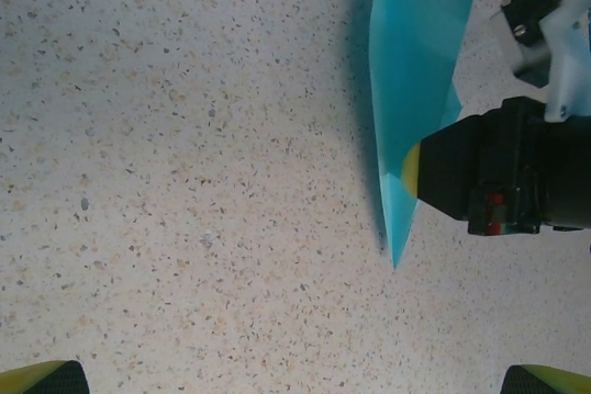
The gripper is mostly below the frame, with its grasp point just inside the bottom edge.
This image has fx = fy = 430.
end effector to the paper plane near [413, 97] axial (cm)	25.2
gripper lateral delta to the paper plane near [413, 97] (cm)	right 8.6
